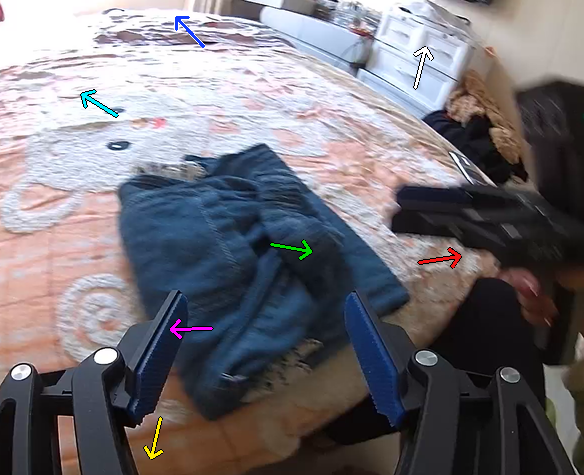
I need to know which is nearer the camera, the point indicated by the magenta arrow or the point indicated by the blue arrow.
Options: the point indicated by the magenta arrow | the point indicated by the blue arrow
the point indicated by the magenta arrow

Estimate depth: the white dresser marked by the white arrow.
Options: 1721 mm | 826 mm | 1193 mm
1193 mm

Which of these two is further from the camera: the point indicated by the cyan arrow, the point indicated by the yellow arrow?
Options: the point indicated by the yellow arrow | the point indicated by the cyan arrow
the point indicated by the cyan arrow

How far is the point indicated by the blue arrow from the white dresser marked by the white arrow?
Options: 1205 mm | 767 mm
1205 mm

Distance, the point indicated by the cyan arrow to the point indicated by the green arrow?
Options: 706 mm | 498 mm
498 mm

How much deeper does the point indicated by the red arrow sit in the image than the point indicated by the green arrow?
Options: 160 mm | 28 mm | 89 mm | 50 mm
160 mm

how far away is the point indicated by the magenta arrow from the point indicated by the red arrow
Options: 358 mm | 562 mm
358 mm

